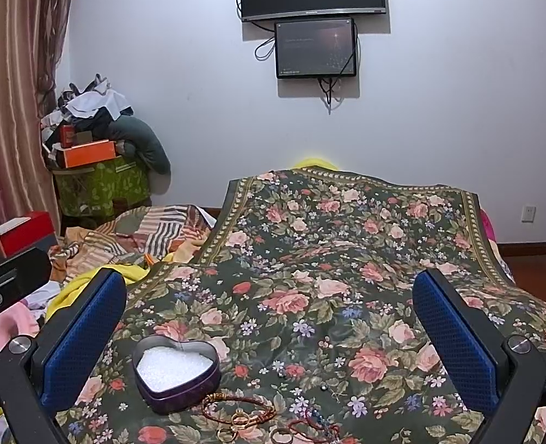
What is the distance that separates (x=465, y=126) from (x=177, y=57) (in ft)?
5.32

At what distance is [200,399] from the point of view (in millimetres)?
329

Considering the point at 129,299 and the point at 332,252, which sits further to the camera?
the point at 332,252

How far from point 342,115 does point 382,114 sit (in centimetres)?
20.6

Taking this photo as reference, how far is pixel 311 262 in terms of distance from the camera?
633 mm

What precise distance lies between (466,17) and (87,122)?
2046mm

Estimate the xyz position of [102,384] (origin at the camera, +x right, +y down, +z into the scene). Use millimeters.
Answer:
(-207, 208, 343)

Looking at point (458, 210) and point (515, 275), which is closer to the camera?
point (458, 210)

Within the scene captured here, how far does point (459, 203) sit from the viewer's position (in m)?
0.89

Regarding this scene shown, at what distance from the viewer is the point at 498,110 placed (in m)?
1.37

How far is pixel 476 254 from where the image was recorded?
2.468ft

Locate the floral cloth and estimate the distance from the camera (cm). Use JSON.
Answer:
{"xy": [333, 254], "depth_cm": 65.3}

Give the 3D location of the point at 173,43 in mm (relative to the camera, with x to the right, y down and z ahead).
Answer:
(-575, -1009, 1670)

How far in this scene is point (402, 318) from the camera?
41.3 cm

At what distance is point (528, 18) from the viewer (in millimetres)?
1122

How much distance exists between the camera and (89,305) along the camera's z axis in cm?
8.8

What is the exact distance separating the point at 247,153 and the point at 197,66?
571 mm

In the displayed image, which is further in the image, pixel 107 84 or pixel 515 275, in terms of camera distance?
pixel 107 84
